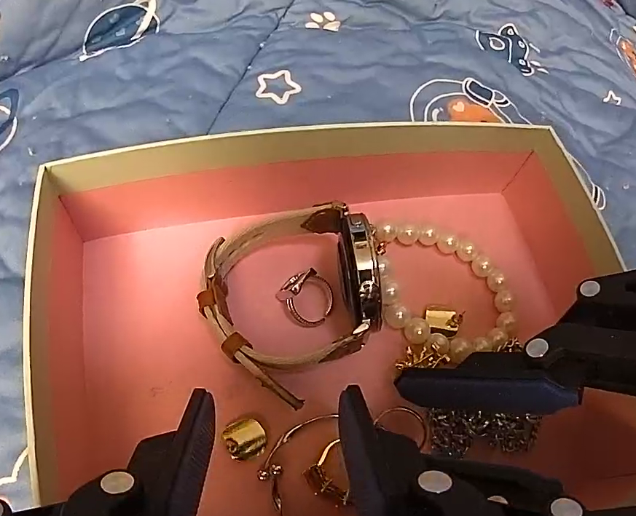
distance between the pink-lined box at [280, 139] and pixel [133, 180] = 52 mm
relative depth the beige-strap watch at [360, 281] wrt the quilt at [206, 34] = -95 mm
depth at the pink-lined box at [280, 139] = 146 mm
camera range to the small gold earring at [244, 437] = 137 mm
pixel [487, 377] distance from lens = 122 mm
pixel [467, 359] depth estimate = 133 mm
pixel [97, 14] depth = 204 mm
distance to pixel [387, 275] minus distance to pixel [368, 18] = -78 mm
